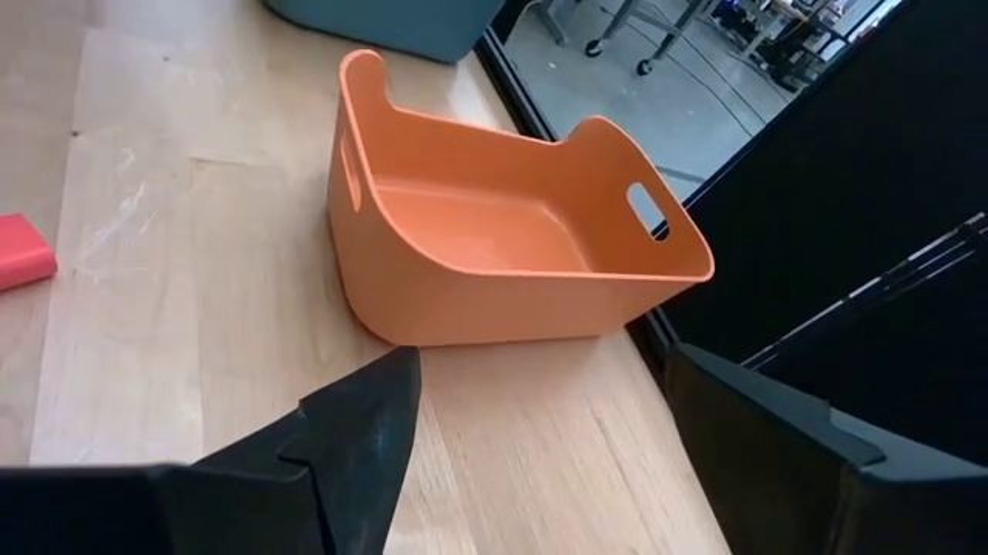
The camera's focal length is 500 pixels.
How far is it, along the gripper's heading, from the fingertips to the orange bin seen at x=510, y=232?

233 millimetres.

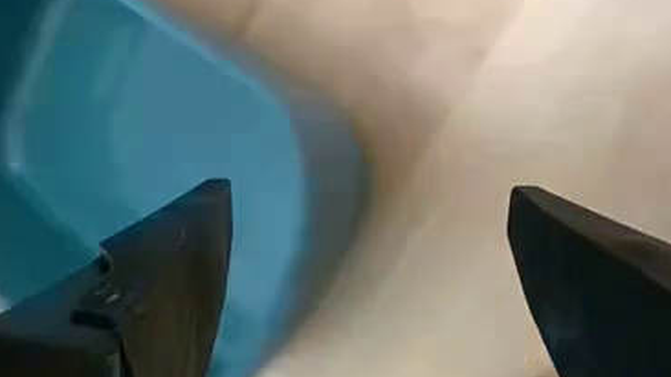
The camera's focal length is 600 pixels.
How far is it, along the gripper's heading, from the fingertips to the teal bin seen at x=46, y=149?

170 millimetres.

